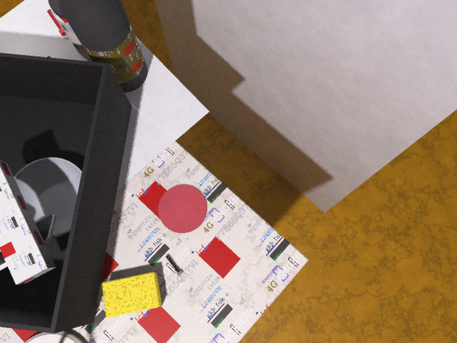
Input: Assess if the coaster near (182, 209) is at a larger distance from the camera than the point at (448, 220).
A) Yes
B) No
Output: B) No
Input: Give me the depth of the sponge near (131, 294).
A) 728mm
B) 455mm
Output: A) 728mm
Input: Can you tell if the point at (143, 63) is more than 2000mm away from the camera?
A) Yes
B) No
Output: B) No
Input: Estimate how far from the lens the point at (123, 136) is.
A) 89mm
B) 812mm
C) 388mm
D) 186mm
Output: B) 812mm
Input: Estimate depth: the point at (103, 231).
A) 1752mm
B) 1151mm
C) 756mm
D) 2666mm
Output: C) 756mm
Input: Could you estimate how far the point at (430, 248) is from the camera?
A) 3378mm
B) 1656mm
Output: B) 1656mm
